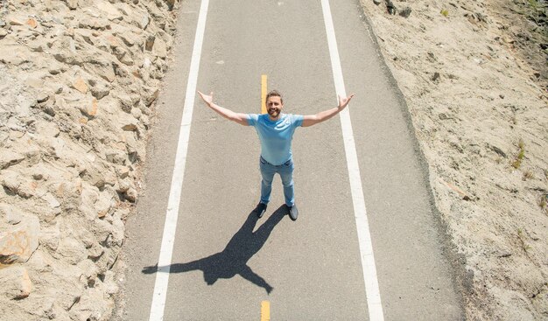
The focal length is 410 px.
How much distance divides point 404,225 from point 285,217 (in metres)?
1.90

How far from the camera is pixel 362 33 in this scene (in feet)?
32.8

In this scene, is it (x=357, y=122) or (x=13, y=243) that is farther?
(x=357, y=122)

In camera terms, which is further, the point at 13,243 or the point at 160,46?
the point at 160,46

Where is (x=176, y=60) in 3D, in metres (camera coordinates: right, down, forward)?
(-2.21, -2.26, 9.34)

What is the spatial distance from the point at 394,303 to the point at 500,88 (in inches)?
269

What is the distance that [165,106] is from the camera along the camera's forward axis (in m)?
8.32

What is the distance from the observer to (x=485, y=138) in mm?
8430

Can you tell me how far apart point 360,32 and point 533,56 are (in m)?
5.73

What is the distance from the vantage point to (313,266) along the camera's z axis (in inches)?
242

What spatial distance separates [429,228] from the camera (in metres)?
6.52

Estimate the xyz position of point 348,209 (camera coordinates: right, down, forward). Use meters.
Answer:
(1.23, 0.80, 6.78)

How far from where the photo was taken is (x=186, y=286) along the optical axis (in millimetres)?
5957

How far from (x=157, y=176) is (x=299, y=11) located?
615 cm

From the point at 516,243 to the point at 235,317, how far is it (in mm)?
4636

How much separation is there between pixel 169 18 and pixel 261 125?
19.9 ft

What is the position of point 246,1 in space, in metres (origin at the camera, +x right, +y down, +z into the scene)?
(-0.76, -4.36, 11.31)

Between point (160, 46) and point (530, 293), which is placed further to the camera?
point (160, 46)

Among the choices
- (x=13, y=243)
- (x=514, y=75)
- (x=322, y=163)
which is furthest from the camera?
(x=514, y=75)

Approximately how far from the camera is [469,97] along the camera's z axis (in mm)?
9383

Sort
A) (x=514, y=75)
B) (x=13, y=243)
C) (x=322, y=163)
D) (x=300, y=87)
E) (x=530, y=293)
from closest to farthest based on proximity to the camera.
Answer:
(x=13, y=243)
(x=530, y=293)
(x=322, y=163)
(x=300, y=87)
(x=514, y=75)

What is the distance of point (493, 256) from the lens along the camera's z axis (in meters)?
6.29

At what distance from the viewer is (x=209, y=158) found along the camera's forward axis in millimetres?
7516
